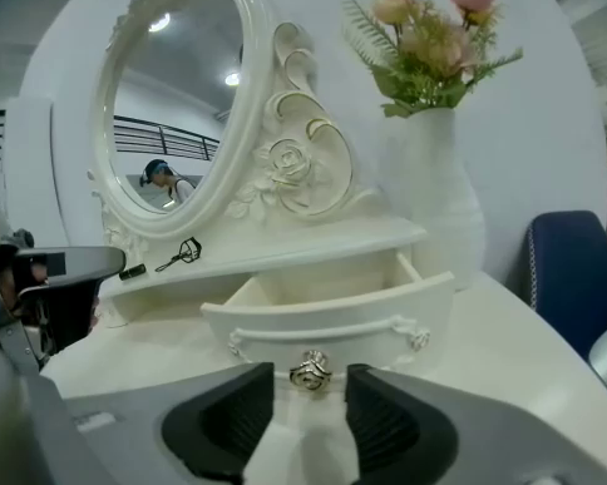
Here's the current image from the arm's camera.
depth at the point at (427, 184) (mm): 183
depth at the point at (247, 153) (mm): 274
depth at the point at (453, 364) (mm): 108
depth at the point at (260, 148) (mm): 275
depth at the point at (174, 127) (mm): 3770
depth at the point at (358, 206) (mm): 266
